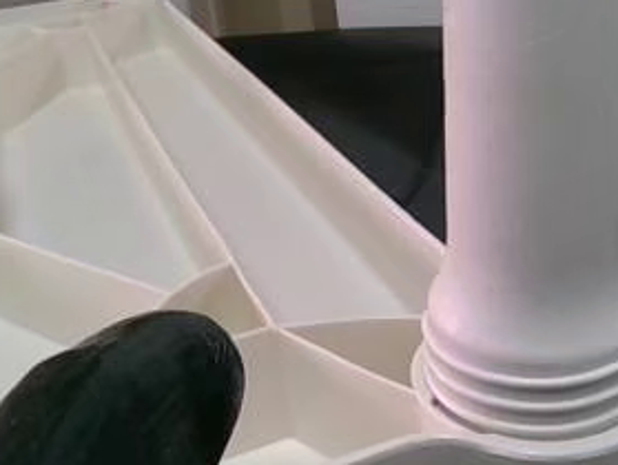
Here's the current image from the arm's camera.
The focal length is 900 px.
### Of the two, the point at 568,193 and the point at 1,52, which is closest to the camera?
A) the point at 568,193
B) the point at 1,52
A) the point at 568,193

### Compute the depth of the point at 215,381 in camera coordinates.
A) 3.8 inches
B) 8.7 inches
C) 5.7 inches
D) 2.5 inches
A) 3.8 inches

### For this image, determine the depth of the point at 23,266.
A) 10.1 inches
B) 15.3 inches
A) 10.1 inches

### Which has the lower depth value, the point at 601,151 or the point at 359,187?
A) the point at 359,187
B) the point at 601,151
B) the point at 601,151

